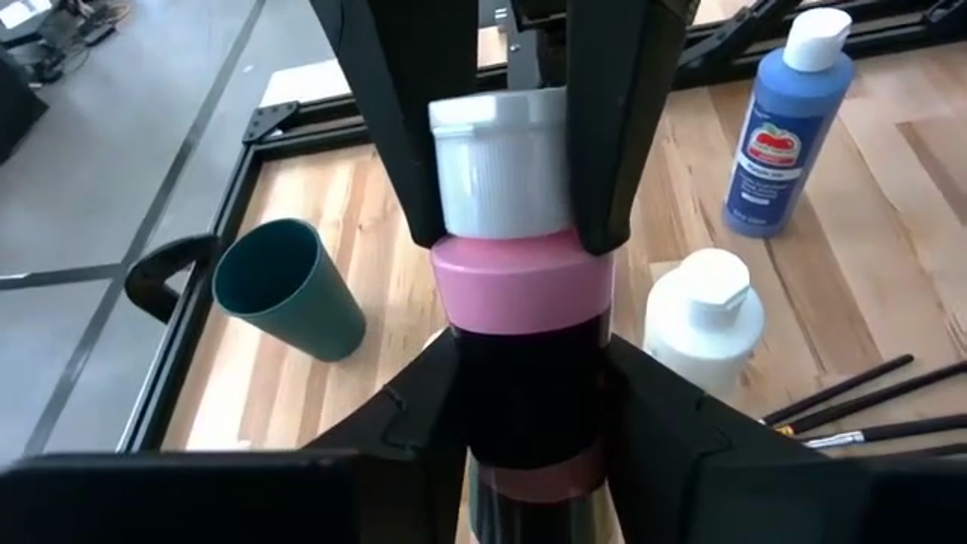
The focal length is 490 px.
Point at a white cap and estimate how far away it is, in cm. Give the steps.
Location: (821, 27)
Edge pixels: (790, 30), (842, 48)
Size in the image = √((842 - 790)² + (48 - 30)²) = 55 px
True size ≈ 2.8 cm
Distance from the camera = focal length · true size / size in the image = 490 · 2.8 / 55 = 24.9 cm
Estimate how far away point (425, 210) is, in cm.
8.5
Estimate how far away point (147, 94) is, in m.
2.556
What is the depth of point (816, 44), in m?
0.263
